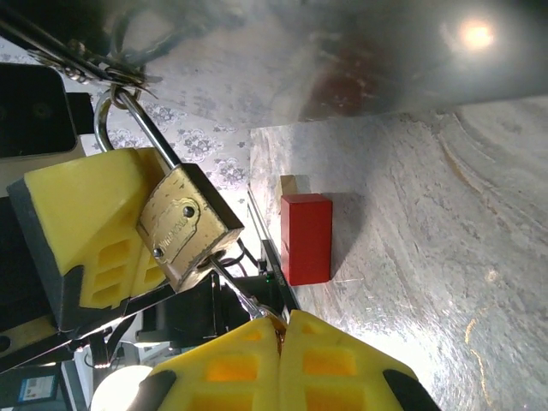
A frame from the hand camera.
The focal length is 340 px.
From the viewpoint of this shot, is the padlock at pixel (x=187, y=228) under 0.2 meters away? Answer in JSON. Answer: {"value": true}
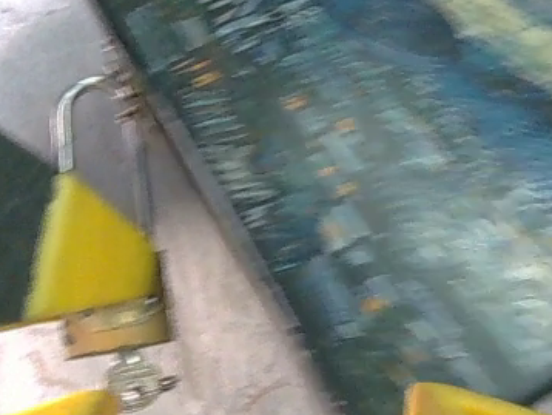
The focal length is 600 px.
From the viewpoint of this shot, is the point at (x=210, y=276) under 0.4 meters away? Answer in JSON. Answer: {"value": true}
